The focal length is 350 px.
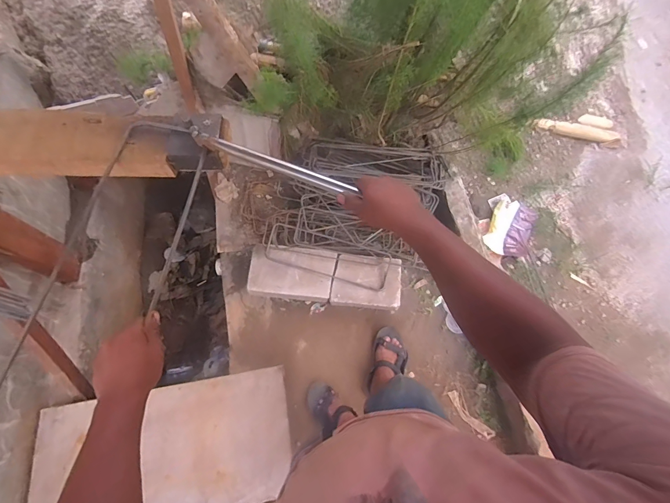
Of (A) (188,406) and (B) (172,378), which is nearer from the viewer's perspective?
(A) (188,406)

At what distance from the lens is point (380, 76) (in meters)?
1.251

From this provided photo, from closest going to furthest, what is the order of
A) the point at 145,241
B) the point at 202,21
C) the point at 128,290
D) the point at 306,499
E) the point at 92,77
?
the point at 306,499, the point at 202,21, the point at 92,77, the point at 128,290, the point at 145,241

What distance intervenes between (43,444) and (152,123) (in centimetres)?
119.2

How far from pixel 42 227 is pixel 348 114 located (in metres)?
1.263

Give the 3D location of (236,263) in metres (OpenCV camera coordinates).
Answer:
(-0.422, 0.052, 1.492)

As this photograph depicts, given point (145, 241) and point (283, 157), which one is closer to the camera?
point (283, 157)

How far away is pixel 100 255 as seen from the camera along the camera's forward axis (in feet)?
5.098

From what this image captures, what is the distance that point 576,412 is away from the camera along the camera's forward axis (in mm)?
291

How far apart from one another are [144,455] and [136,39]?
1436 mm

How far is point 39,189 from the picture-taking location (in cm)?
135.4

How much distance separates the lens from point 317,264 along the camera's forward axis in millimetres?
1413

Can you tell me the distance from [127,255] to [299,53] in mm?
1329

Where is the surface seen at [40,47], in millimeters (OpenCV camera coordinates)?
(-1113, -768, 1281)

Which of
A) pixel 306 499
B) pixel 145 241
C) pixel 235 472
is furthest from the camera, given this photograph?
pixel 145 241

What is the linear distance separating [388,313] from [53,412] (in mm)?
1219

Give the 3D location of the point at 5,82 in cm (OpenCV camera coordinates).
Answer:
(-114.2, -58.4, 117.7)

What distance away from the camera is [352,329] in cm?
135.9

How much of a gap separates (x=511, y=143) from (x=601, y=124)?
1.343 ft

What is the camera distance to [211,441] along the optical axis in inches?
45.71

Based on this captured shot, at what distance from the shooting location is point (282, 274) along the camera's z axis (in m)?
1.396

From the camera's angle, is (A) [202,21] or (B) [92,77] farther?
(B) [92,77]

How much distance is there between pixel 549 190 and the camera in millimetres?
1511
